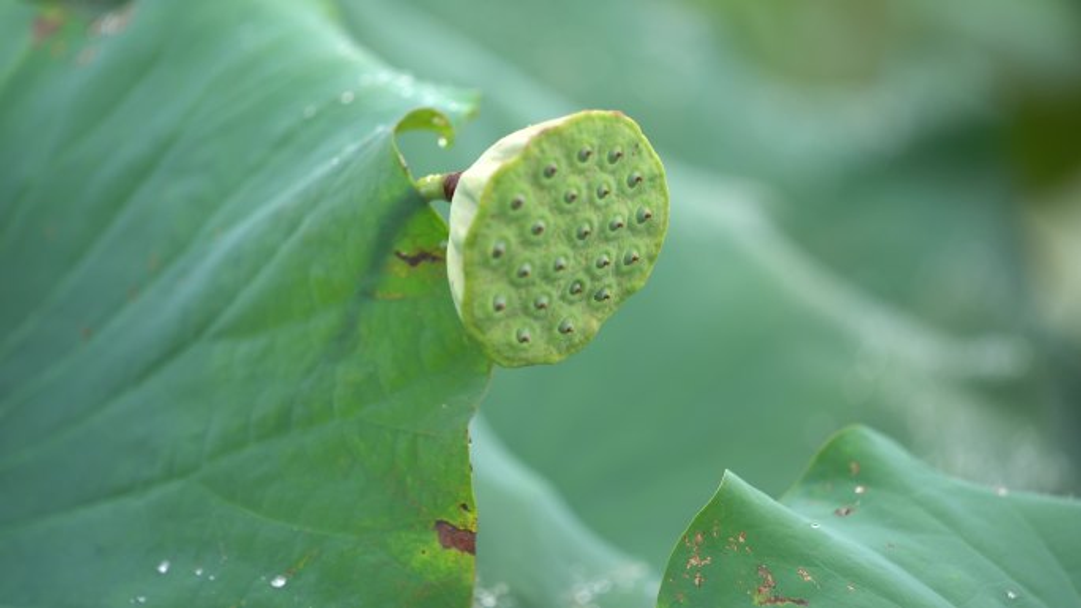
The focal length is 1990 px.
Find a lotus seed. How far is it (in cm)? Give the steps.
Location: (561, 234)
Edges: (482, 348), (625, 117)
Apparent size = √((625 - 482)² + (348 - 117)²) = 272 px
Physical size ≈ 9.0 cm
Distance from the camera = focal length · physical size / apparent size = 1990 · 9.0 / 272 = 65.8 cm
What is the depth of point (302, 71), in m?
0.86
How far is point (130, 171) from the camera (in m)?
0.86
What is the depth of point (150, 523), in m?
0.78
